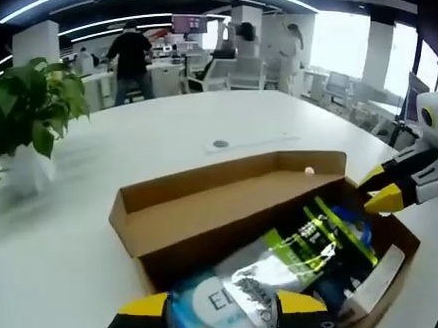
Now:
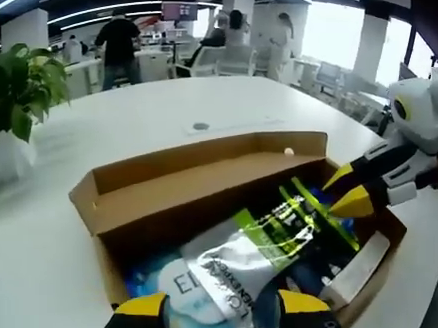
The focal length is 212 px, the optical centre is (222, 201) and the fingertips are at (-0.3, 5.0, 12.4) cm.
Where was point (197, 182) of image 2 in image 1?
[225, 202]
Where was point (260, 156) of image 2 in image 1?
[281, 175]
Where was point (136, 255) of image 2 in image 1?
[173, 275]
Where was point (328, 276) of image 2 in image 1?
[349, 289]
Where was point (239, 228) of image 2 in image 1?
[269, 247]
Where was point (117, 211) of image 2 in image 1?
[151, 232]
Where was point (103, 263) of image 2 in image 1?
[144, 284]
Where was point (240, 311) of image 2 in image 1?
[270, 323]
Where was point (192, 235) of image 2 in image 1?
[226, 254]
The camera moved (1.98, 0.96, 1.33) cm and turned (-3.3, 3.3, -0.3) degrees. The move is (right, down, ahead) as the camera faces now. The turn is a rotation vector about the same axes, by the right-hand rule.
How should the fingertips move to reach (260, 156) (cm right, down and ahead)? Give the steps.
In image 1: (281, 175)
Lens distortion: small
Corrected for the turn = (281, 175) rotated by (3.3, -3.3, 0.3) degrees = (269, 163)
Disparity in x = 269 - 260 = 9 px, too small to triangulate
Depth by eye ~ 34.5 cm
Right of the camera ~ 6.3 cm
Down from the camera ~ -7.5 cm
Offset = (right, down, depth) - fingertips = (6.3, -7.5, 34.5) - (-0.3, 5.0, 12.4) = (6.6, -12.5, 22.1) cm
Would the fingertips close on that exact spot? no
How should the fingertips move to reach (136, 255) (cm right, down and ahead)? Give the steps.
In image 1: (173, 275)
Lens distortion: too large to triangulate
Depth by eye ~ 18.2 cm
Right of the camera ~ -8.1 cm
Down from the camera ~ 5.1 cm
Offset = (right, down, depth) - fingertips = (-8.1, 5.1, 18.2) - (-0.3, 5.0, 12.4) = (-7.8, 0.1, 5.8) cm
Would the fingertips close on that exact spot? no
